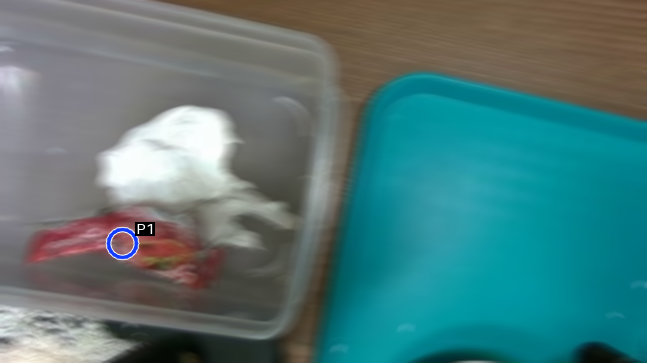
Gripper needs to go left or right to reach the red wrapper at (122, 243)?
left
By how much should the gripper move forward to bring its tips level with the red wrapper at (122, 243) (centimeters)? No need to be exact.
roughly 18 centimeters
